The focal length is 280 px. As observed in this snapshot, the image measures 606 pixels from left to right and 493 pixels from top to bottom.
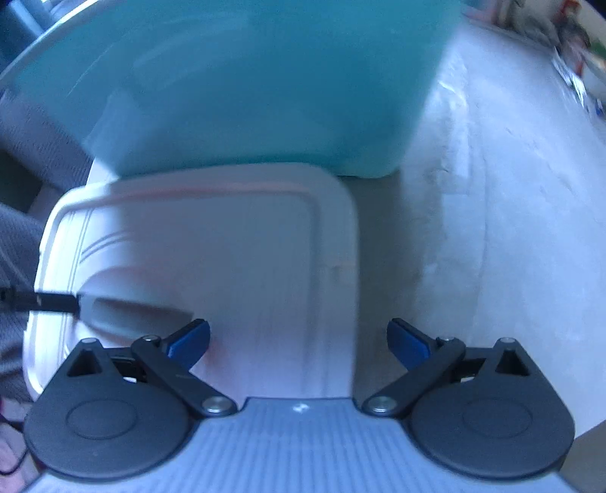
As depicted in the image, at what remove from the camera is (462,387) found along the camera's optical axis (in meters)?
0.055

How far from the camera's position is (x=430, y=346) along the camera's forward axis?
0.286 feet

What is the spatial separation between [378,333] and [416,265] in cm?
5.5

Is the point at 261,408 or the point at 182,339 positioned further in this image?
the point at 182,339

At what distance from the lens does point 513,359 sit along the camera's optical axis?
67mm

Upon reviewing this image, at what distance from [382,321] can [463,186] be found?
0.446 ft

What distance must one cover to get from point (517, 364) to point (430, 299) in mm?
112

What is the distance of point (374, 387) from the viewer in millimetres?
155

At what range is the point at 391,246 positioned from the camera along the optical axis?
0.631 ft

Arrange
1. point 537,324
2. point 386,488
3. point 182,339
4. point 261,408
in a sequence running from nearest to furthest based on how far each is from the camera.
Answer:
point 386,488, point 261,408, point 182,339, point 537,324

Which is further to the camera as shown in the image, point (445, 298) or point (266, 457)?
point (445, 298)

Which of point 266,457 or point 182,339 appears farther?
point 182,339

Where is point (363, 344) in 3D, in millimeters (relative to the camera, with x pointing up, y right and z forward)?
(-57, 39, 168)

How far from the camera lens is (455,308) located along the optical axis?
170mm

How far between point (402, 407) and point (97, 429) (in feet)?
0.216

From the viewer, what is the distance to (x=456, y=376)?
7.8cm

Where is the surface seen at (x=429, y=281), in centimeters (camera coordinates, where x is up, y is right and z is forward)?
(-1.8, 8.8, 17.9)

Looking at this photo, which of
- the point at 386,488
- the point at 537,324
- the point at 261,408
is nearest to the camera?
the point at 386,488

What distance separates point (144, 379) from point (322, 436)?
65 millimetres

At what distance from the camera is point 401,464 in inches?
1.44

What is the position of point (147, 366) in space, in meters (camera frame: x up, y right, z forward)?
(-0.032, -0.045, 0.068)

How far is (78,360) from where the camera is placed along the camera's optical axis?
0.204ft

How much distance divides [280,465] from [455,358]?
0.199 ft
